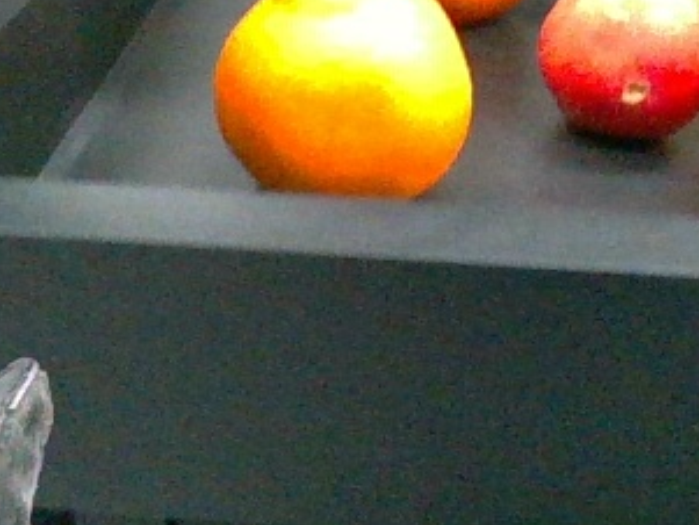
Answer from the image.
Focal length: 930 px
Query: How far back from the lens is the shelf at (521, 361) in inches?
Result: 8
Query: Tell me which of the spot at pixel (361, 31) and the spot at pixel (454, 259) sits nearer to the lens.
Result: spot at pixel (454, 259)
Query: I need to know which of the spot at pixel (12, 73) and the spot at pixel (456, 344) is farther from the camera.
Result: spot at pixel (12, 73)
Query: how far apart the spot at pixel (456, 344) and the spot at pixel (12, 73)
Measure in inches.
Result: 7
